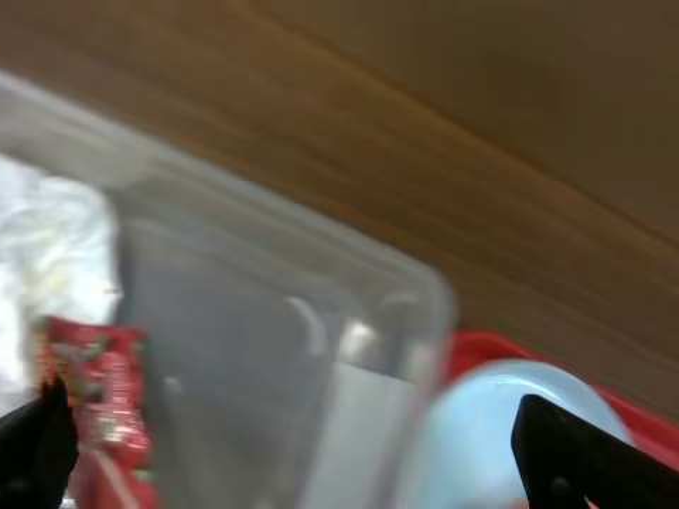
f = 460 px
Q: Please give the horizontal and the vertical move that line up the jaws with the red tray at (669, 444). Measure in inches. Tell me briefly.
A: I'd say 11.3 inches to the right and 8.3 inches down.
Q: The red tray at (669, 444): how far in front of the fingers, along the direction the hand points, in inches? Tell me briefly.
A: Approximately 7.0 inches.
